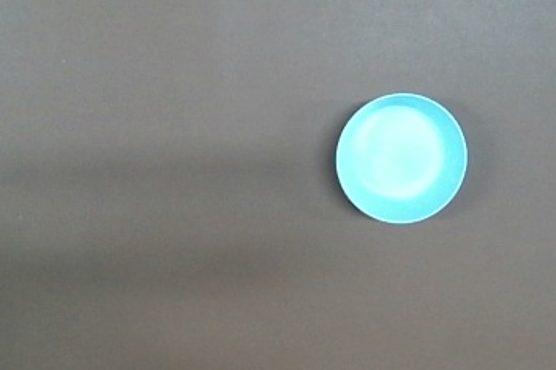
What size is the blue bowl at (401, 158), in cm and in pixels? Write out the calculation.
Real span ≈ 12.4 cm
Endpoints: (335, 158), (468, 158)
Apparent span = 468 - 335 = 133 px
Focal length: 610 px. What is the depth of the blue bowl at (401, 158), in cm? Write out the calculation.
Depth = focal length × real span / apparent span = 610 × 12.4 / 133 = 56.9 cm
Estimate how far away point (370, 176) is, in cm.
60.0
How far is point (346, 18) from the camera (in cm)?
58.3
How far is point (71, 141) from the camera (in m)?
0.612
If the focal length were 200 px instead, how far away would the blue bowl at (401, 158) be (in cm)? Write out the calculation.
Depth = focal length × real span / apparent span = 200 × 12.4 / 133 = 18.6 cm
